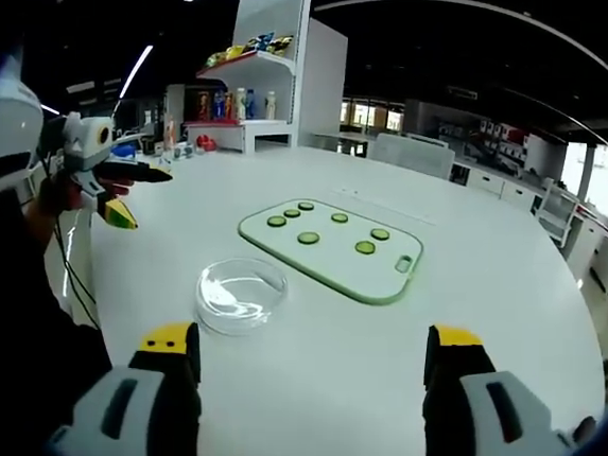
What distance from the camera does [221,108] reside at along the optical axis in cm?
112.4

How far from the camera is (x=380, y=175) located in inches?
31.96

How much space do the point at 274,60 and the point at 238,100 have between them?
11.43 inches

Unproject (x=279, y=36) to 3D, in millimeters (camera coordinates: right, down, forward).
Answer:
(-166, -1214, 1030)

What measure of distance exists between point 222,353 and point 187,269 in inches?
5.58

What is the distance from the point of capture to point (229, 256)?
31.1 cm

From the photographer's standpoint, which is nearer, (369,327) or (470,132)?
(369,327)

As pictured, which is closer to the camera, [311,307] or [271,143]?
[311,307]

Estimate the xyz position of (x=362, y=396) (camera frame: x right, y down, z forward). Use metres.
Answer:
(0.048, 0.142, 0.144)

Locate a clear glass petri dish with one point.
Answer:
(239, 294)

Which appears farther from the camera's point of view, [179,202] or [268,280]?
[179,202]

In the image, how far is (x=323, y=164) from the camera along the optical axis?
0.889 metres

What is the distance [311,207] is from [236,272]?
0.228 m

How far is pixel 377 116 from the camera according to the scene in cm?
525.9

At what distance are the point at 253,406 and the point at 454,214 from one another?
2.007ft

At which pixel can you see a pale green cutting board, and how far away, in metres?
(333, 247), 0.339 metres

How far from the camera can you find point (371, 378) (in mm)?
160

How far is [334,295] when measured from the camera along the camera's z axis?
0.256 meters

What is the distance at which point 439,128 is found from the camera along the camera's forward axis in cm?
437.6
